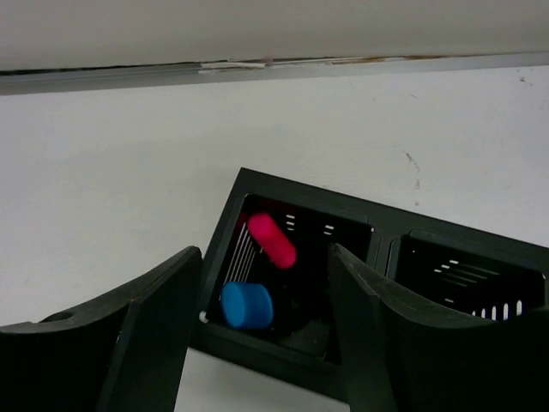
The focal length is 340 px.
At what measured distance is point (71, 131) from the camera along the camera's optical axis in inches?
15.15

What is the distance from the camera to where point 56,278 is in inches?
12.47

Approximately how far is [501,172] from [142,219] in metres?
0.37

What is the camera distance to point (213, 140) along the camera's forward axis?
1.224 feet

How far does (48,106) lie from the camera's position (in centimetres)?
40.1

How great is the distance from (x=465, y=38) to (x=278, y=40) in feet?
0.76

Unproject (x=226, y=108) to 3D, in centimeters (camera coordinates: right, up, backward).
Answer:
(-5.7, 11.5, -39.0)

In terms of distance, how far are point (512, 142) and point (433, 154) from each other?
0.286 feet

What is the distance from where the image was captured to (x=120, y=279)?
0.31 meters

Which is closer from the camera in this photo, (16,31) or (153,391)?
(153,391)

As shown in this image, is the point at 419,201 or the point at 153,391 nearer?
the point at 153,391

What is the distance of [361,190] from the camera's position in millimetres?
341

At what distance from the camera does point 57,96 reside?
0.41m

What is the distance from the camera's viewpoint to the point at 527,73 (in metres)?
0.40

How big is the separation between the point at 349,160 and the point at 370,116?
0.209 feet

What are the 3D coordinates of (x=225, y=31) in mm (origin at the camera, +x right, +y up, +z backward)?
(-60, 207, -393)

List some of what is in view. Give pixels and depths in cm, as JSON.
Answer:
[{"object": "blue cap", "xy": [247, 305], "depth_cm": 18.2}, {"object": "tilted red-pink cylinder", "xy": [272, 240], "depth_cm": 20.6}]
